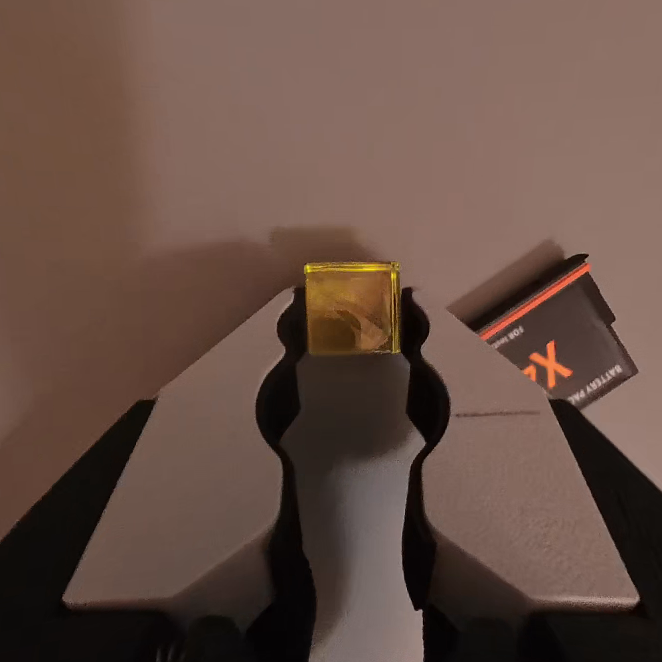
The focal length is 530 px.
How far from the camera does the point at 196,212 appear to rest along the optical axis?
0.167 metres

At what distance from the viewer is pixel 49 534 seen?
73 millimetres

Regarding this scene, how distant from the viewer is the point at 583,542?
0.068 metres

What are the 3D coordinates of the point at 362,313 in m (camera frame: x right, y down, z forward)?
(0.009, -0.004, 0.139)

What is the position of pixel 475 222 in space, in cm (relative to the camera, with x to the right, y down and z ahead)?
(4.7, -3.4, 16.8)

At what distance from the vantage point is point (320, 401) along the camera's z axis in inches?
6.57

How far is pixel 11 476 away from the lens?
166mm

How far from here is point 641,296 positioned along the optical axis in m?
0.167

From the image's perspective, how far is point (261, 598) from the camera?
2.86 inches

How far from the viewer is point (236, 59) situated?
16.8 centimetres

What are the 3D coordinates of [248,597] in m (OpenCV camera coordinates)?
(-0.011, 0.035, 0.070)

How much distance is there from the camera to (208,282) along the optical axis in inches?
6.58
